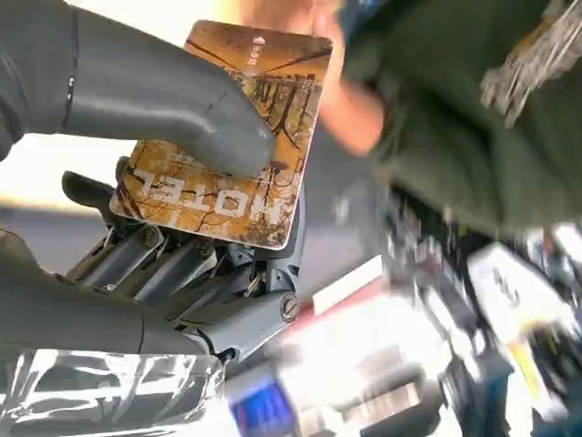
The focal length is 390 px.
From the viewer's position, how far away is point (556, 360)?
1.876 metres

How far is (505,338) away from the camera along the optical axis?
74.63 inches

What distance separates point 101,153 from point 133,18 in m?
0.178

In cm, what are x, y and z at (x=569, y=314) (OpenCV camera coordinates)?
(124.4, 43.1, 182.9)

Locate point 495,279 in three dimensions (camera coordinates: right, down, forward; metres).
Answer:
(0.979, 0.296, 1.951)

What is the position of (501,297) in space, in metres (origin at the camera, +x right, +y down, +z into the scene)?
(0.995, 0.374, 1.923)

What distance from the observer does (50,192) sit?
46.5 cm

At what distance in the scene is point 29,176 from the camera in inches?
16.63

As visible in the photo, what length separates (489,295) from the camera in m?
1.947

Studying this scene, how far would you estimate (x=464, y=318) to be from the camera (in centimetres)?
217.0

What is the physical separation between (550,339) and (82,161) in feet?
7.031

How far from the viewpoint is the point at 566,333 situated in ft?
6.183

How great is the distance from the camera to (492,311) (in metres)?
1.931

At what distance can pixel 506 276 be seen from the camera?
1.934 metres

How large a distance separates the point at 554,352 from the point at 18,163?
87.37 inches
